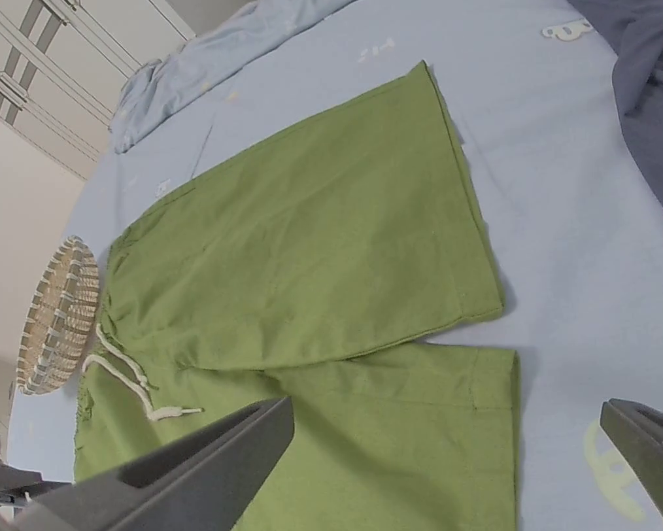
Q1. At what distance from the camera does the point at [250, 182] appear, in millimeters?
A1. Its depth is about 364 millimeters.

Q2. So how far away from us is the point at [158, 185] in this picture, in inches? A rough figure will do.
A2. It's about 23 inches away.

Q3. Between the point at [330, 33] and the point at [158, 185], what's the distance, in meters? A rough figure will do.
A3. Best guess: 0.38 meters.

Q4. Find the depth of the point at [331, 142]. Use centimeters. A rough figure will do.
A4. Close to 32 centimeters.

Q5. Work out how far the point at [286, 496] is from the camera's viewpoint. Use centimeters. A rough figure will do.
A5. Estimated at 20 centimeters.

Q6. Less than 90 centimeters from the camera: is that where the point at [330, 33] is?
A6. yes

